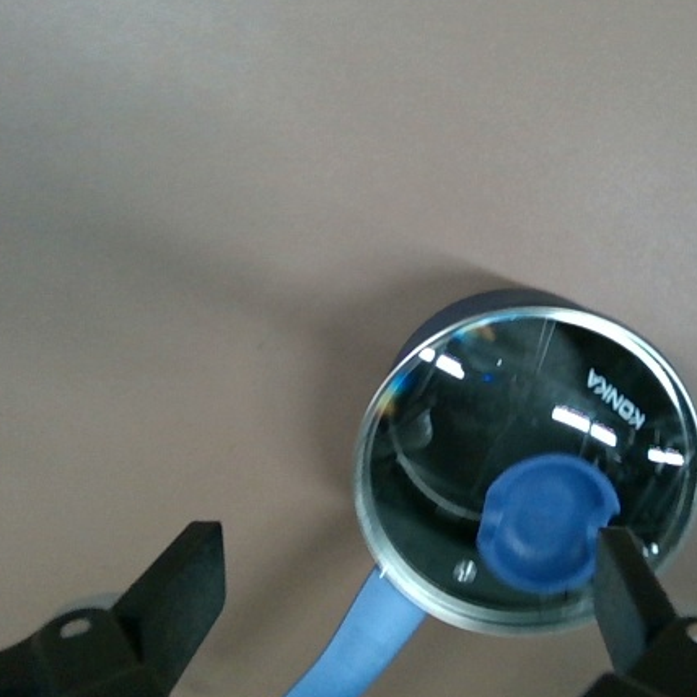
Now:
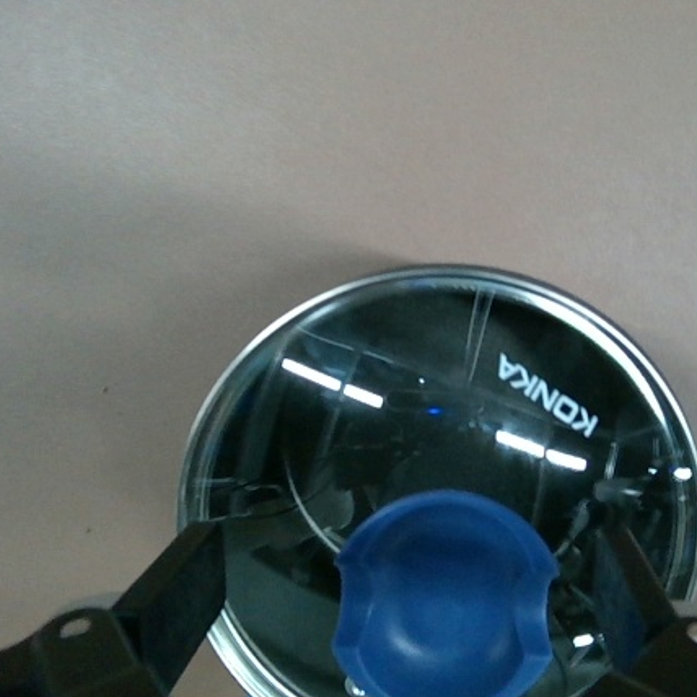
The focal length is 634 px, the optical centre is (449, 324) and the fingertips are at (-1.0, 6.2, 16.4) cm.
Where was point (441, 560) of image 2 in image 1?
[551, 495]
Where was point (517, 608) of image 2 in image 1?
[588, 528]
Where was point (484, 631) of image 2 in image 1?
[566, 540]
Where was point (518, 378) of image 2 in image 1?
[599, 386]
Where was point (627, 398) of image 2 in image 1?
[664, 405]
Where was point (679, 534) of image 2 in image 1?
[682, 498]
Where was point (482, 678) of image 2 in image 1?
[568, 565]
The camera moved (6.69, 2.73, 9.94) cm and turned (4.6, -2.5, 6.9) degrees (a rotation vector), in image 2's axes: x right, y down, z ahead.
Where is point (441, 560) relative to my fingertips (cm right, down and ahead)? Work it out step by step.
Match in image 1: (551, 495)
Lens distortion: small
Without the rotation = (551, 495) rotated by (-4.6, 2.5, -6.9) degrees = (606, 537)
Parallax in x = 606 - 441 = 165 px
Pixels from centre = 606 - 449 = 157 px
Depth = (focal length * move right - pixels from centre * move ahead) / parallax = (634 * 6.69 - 157 * 9.94) / 165 = (4241.46 - 1560.58) / 165 = 2680.88 / 165 = 16.2 cm
Right of the camera = (x - centre x) * depth / focal length = (441 - 449) * 16.2 / 634 = -0.2 cm
Down from the camera = (y - centre y) * depth / focal length = (560 - 324) * 16.2 / 634 = 6.0 cm
Offset = (right, down, depth) - fingertips = (-0.2, 6.0, 16.2) - (-1.0, 6.2, 16.4) = (0.8, -0.2, -0.2) cm
Between the fingers? yes
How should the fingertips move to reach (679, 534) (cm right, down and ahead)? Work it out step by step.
Match in image 1: (682, 498)
Lens distortion: small
Without the rotation = (682, 498) rotated by (-4.6, 2.5, -6.9) degrees = (743, 525)
Parallax in x = 743 - 679 = 64 px
Pixels from centre = 743 - 449 = 294 px
Depth = (focal length * move right - pixels from centre * move ahead) / parallax = (634 * 6.69 - 294 * 9.94) / 64 = (4241.46 - 2922.36) / 64 = 1319.1 / 64 = 20.6 cm
Right of the camera = (x - centre x) * depth / focal length = (679 - 449) * 20.6 / 634 = 7.5 cm
Down from the camera = (y - centre y) * depth / focal length = (534 - 324) * 20.6 / 634 = 6.8 cm
Offset = (right, down, depth) - fingertips = (7.5, 6.8, 20.6) - (-1.0, 6.2, 16.4) = (8.5, 0.6, 4.2) cm
Between the fingers? no
